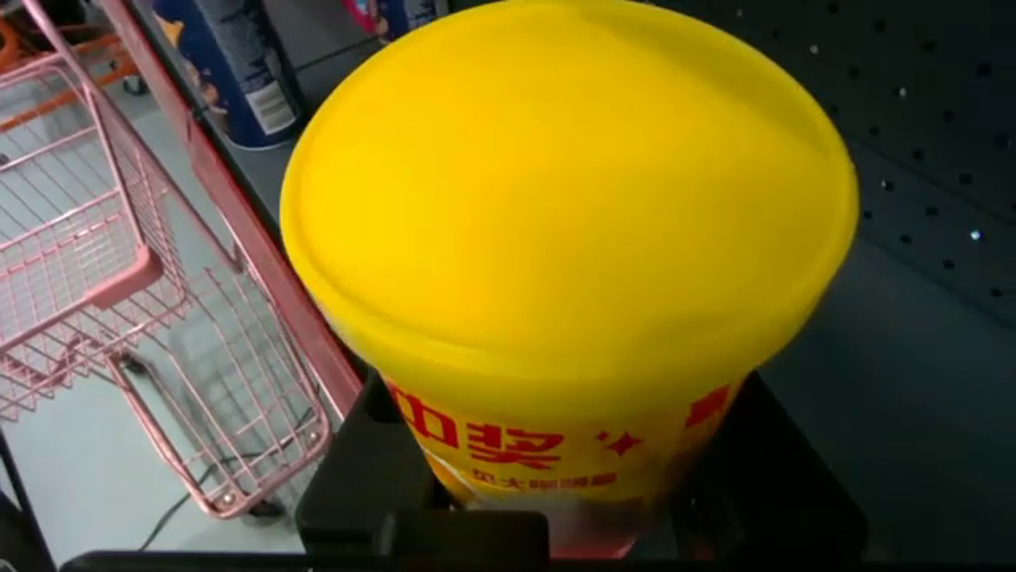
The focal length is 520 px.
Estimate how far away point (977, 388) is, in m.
0.259
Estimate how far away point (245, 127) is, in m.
0.369
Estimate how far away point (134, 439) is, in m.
1.204
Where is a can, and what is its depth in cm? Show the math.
Location: (219, 34)
Edge pixels: (194, 84), (278, 42)
Apparent size = √((278 − 194)² + (84 − 42)²) = 94 px
True size ≈ 6.1 cm
Depth = focal length × true size / apparent size = 520 × 6.1 / 94 = 33.7 cm
